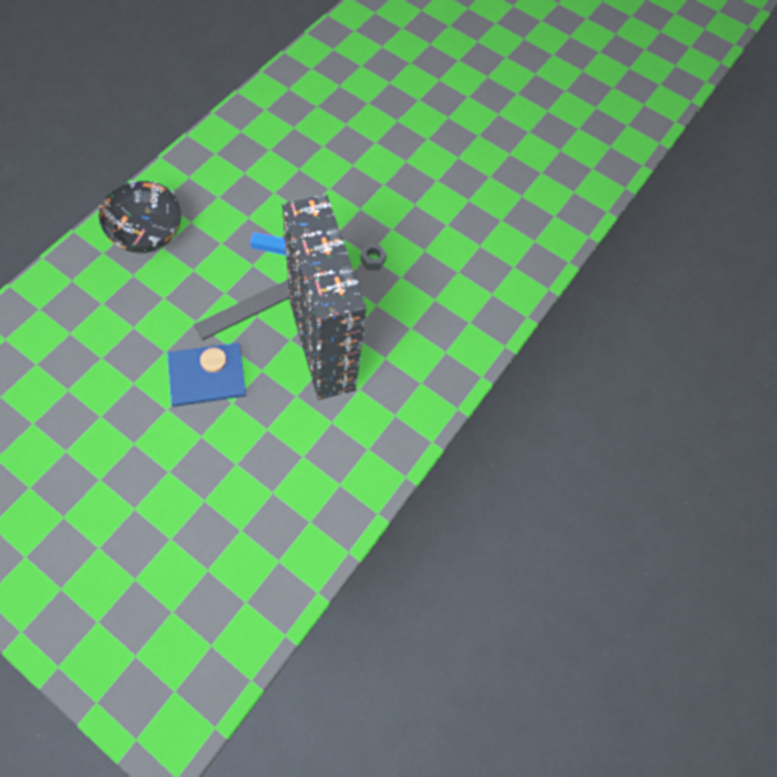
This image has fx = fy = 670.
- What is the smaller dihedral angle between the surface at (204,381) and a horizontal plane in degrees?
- 1°
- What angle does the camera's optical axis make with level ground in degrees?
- 66°
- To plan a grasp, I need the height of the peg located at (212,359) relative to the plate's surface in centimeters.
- 0.7 centimeters
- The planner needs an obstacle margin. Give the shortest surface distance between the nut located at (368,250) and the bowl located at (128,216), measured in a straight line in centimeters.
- 24.9 centimeters
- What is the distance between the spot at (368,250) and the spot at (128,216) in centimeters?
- 34.3 centimeters
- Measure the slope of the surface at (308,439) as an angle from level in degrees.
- 0°
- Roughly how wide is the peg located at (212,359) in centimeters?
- 3.1 centimeters
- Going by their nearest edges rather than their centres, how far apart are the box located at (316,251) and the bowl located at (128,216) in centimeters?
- 17.7 centimeters
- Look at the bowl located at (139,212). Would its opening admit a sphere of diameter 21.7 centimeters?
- No
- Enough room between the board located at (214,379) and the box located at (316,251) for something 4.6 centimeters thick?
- Yes
